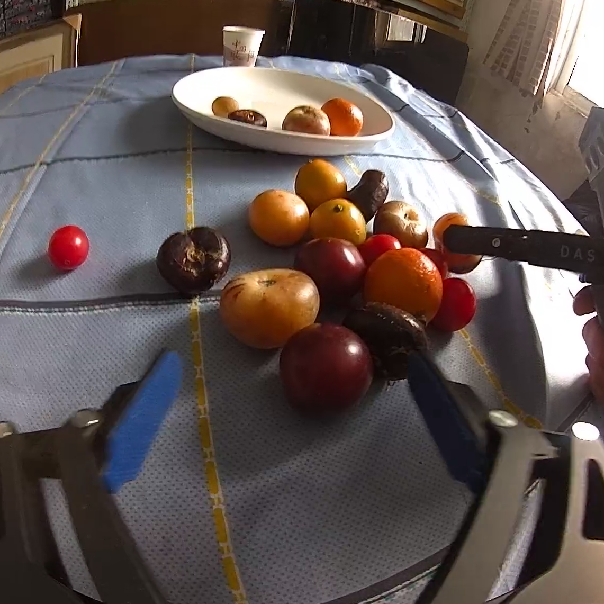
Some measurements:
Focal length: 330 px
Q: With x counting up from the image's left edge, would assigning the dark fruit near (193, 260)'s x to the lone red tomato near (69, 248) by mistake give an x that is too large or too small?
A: too large
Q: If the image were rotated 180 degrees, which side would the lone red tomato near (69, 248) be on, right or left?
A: right
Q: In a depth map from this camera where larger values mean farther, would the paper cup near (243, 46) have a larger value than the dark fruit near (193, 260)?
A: yes
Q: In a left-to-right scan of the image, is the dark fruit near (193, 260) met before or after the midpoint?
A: before
